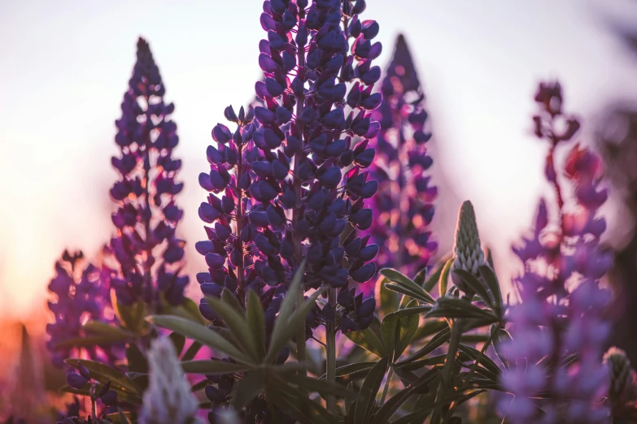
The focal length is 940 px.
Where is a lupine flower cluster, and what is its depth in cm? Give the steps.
Location: (560, 291)
Edges: (556, 422), (560, 88)
Span in pixels = √((560 - 556)² + (422 - 88)²) = 334 px
Actual span ≈ 21.1 cm
Depth = focal length × actual span / span in pixels = 940 × 21.1 / 334 = 59.4 cm
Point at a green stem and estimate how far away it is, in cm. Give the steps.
Location: (330, 351)
Edges: (330, 287), (332, 413)
Span in pixels = √((332 - 330)² + (413 - 287)²) = 126 px
Actual span ≈ 9.8 cm
Depth = focal length × actual span / span in pixels = 940 × 9.8 / 126 = 73.1 cm
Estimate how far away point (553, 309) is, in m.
0.591
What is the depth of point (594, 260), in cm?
58.0
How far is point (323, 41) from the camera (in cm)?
75.8
